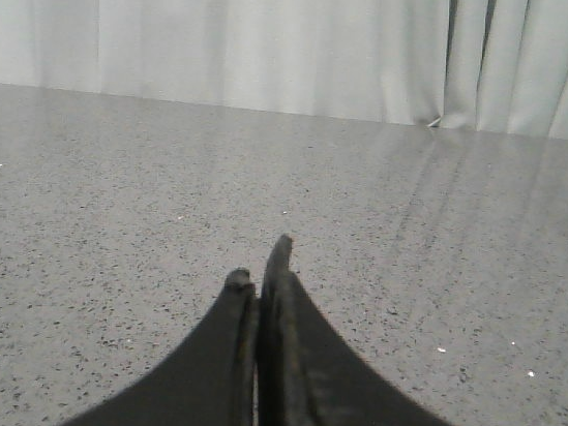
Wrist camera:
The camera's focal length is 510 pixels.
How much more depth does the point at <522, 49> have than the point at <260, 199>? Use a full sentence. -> Along the optical axis, the point at <522, 49> is offset behind the point at <260, 199> by 0.330m.
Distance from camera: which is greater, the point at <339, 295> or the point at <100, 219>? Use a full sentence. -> As for the point at <339, 295> and the point at <100, 219>, the farther away is the point at <100, 219>.
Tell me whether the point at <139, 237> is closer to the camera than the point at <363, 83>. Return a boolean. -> True
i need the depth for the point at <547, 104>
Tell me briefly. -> The point at <547, 104> lies at roughly 0.802m from the camera.
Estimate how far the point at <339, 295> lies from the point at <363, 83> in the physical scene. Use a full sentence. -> The vector from the point at <363, 83> to the point at <339, 295> has a length of 0.525m.
